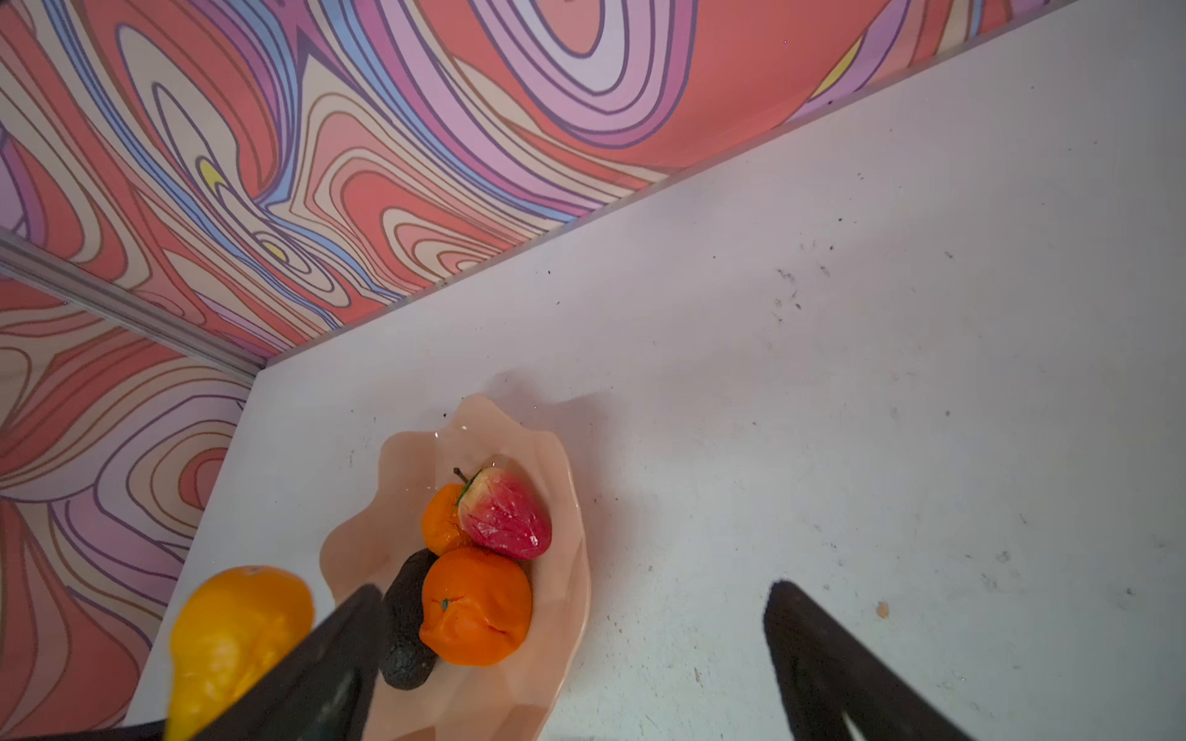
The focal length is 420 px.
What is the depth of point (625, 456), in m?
0.338
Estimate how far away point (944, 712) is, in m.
0.203
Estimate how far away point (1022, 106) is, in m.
0.311
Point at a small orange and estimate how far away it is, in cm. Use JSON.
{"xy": [475, 626], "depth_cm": 26.5}
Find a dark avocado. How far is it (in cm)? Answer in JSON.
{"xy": [409, 659], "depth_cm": 29.3}
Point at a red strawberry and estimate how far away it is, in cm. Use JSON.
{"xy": [504, 520], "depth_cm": 30.2}
